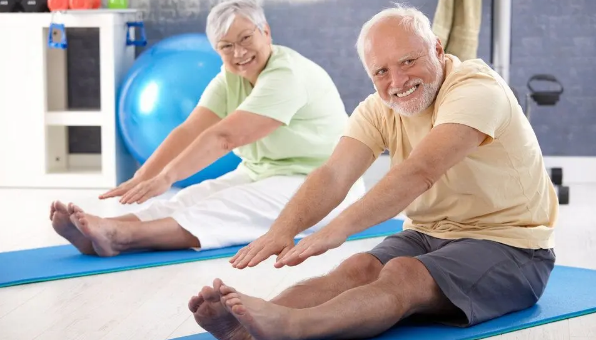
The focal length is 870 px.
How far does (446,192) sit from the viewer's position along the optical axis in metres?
2.26

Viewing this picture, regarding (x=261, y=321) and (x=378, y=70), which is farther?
(x=378, y=70)

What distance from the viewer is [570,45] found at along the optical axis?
536cm

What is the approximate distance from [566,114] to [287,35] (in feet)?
5.95

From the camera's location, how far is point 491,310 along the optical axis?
222cm

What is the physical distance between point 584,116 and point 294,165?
103 inches

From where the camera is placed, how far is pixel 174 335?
224cm

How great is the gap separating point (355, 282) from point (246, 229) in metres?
1.30

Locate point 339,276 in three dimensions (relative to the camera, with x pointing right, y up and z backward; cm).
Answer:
(10, -26, -216)

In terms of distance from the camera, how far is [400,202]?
1.97 metres

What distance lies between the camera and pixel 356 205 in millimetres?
1978

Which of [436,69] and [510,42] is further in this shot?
[510,42]

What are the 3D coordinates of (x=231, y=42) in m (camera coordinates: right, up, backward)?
(-0.25, 0.48, -3.33)

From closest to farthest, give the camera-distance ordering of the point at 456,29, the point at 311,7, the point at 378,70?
the point at 378,70 < the point at 456,29 < the point at 311,7

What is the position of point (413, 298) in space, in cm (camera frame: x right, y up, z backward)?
(27, -30, -204)

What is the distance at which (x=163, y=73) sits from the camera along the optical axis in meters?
4.89

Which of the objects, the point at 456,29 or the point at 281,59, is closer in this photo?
the point at 281,59

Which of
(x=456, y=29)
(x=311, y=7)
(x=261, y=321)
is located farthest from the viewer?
(x=311, y=7)

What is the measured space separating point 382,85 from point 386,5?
3.44 m

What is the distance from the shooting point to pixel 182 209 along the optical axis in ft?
11.0

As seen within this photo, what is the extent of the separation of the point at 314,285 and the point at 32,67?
3669mm

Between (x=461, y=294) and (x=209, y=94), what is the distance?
174 cm

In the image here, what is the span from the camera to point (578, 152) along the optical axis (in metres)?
5.44
